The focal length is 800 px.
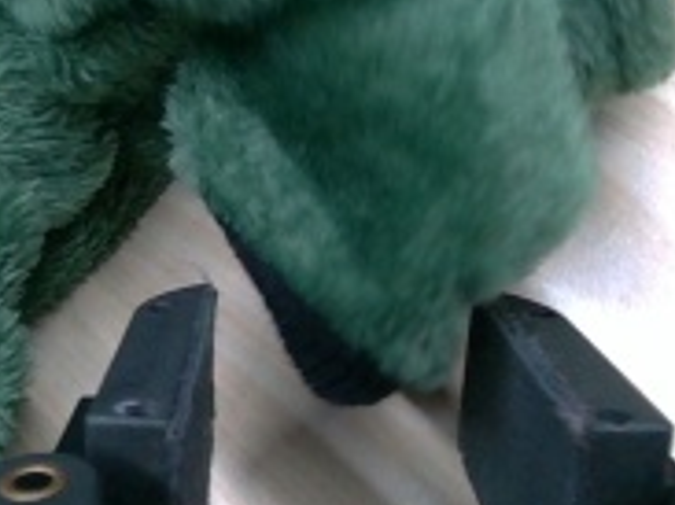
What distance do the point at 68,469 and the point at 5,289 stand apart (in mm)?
67

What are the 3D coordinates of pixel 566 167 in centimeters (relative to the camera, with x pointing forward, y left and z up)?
(8.2, -2.2, 0.8)

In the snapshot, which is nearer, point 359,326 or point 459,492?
point 359,326

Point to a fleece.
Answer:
(38,38)

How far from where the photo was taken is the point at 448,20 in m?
0.087

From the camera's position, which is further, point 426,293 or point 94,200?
point 94,200

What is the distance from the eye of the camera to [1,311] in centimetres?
11.5

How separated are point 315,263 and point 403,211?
0.014 m

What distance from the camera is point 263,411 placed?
4.62 inches

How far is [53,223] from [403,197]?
0.062 meters

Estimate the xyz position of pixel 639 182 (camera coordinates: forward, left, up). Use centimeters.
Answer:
(13.1, -4.7, 1.1)

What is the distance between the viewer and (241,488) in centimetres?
11.2

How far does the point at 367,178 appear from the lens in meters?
0.092

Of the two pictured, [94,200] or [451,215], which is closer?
[451,215]

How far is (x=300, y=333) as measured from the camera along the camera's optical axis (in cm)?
10.6

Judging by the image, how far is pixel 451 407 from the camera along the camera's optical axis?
0.116m

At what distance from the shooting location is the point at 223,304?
0.127 meters
